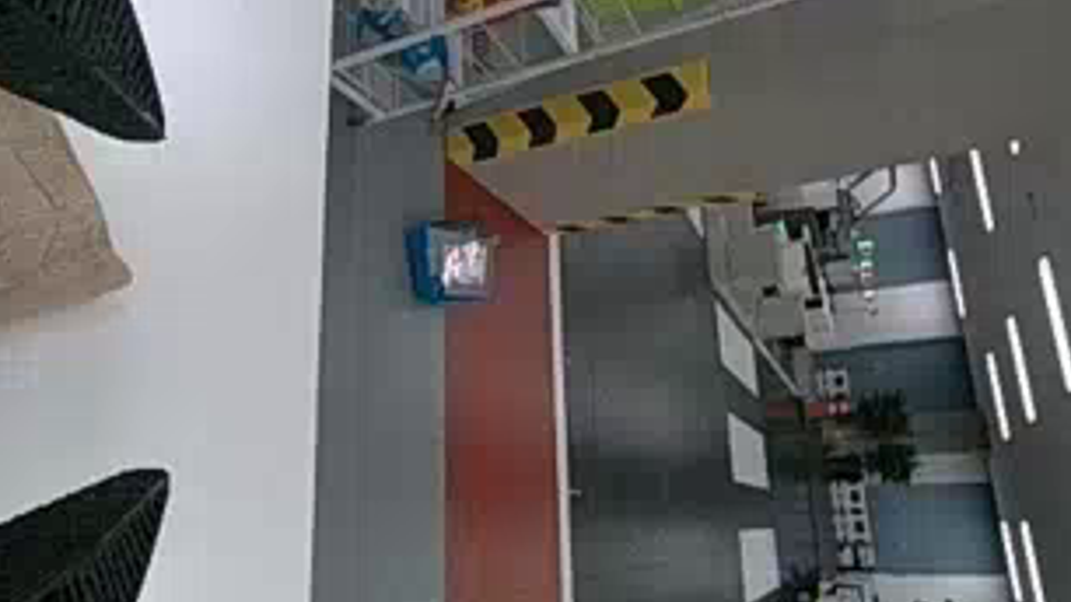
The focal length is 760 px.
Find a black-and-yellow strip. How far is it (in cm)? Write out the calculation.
Pixel: (673, 92)
Endpoints: (450, 146), (708, 83)
Size in the image = √((708 - 450)² + (146 - 83)²) = 266 px
Physical size ≈ 78.9 cm
Depth = focal length × physical size / size in the image = 760 × 78.9 / 266 = 225.4 cm
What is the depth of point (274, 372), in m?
0.396
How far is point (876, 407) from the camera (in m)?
11.813
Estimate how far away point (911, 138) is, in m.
2.266
